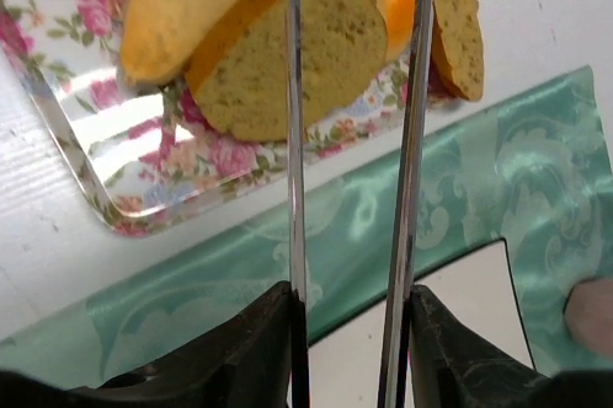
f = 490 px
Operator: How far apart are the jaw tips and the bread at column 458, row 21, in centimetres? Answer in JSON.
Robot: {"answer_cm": 27.1}
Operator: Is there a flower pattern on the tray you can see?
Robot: Yes, the tray has a flower pattern on it.
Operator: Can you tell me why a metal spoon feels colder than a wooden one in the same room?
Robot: Metal conducts heat away from your skin faster than wood does.
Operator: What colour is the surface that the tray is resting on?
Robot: White
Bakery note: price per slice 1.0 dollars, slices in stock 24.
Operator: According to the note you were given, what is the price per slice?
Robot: 1.0 dollars
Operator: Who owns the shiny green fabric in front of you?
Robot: I can't tell from the photo.
